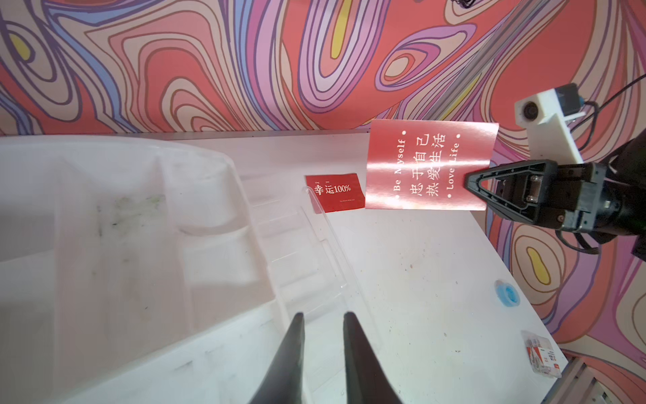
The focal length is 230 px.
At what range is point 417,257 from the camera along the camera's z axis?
535 mm

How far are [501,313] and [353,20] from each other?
70.4 centimetres

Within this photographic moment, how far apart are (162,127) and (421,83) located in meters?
0.688

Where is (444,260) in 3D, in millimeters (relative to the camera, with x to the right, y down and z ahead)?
(299, 144, 561)

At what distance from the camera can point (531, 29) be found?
0.562 m

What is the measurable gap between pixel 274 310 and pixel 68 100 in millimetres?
490

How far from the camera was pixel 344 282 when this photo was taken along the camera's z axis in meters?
0.441

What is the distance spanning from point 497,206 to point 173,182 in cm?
34.0

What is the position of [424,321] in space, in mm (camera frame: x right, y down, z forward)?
(205, 236, 462)

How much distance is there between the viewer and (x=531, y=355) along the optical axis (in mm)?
511

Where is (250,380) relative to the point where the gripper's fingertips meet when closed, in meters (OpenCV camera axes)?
(-0.053, 0.071, 0.066)

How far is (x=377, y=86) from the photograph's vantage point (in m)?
0.615

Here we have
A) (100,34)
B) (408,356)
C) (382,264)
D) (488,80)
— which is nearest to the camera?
(100,34)

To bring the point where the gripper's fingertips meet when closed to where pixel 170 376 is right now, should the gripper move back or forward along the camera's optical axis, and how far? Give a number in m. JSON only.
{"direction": "forward", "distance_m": 0.053}

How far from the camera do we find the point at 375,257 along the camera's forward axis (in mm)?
495

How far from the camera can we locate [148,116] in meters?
0.443

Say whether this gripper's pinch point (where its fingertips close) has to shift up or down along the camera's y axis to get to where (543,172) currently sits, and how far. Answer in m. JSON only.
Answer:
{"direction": "up", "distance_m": 0.077}

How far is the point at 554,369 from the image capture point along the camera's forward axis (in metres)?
0.490

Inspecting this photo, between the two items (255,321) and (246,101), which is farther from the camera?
(246,101)

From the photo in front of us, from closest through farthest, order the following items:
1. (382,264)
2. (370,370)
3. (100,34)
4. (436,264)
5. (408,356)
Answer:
(370,370), (100,34), (408,356), (382,264), (436,264)

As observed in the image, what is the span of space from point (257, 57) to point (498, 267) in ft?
2.511

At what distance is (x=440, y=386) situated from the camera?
1.345ft

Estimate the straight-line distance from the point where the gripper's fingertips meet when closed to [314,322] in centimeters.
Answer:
32.7

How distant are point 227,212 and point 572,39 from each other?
0.793 metres

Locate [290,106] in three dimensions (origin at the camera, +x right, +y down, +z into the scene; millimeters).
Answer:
(-83, -213, 560)

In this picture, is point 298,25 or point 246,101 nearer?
point 298,25

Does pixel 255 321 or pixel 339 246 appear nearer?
pixel 255 321
